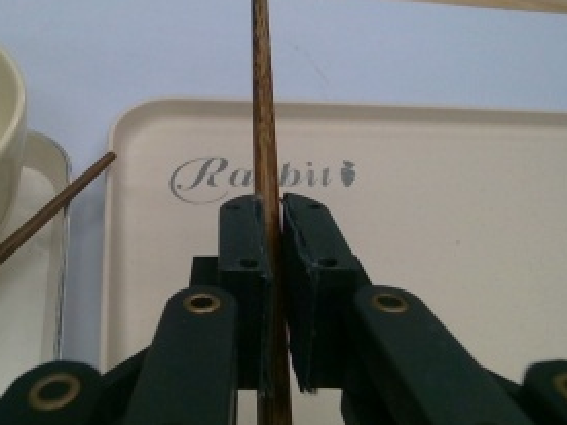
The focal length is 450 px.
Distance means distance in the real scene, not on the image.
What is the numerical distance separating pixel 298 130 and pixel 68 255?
148 mm

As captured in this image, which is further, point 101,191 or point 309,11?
point 309,11

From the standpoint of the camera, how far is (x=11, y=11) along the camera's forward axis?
28.1 centimetres

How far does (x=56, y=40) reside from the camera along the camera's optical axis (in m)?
0.271

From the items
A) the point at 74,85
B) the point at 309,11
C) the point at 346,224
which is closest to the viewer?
the point at 346,224

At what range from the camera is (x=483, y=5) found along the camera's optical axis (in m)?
0.524

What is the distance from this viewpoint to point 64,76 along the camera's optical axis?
0.818 ft

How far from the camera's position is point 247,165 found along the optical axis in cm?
23.4

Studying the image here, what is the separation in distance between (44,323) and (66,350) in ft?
0.045

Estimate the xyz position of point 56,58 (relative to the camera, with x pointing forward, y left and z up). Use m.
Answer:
(0.259, 0.140, 0.096)

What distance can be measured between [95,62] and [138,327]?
7.22 inches

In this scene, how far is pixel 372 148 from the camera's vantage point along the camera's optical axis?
269 millimetres

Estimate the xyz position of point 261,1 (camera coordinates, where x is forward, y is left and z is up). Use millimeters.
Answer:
(163, 8, 78)

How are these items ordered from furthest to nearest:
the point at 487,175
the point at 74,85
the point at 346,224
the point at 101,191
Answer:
the point at 487,175
the point at 74,85
the point at 346,224
the point at 101,191

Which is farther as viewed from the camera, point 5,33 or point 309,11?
point 309,11

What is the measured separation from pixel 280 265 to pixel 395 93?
0.254 meters

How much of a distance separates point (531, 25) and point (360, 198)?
13.14 inches

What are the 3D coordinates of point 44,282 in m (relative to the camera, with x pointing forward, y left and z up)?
(0.163, 0.093, -0.027)

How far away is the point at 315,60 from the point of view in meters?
0.325

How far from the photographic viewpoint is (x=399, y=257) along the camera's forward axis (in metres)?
0.219

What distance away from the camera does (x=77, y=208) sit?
0.191 m

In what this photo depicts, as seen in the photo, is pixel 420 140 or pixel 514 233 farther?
pixel 420 140

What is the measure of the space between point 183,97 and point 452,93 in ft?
0.659
